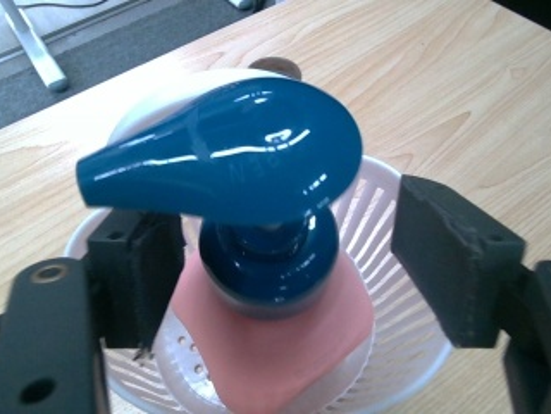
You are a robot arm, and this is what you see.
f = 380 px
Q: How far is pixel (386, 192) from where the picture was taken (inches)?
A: Maybe 6.4 in.
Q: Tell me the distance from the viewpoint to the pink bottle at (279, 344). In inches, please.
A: Approximately 4.4 in.
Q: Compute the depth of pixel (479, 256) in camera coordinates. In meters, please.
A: I'd estimate 0.073 m.
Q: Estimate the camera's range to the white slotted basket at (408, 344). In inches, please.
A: Roughly 5.8 in.
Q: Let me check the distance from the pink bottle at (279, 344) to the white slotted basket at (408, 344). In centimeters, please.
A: My estimate is 6.5 cm.
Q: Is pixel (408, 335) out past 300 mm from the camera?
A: no
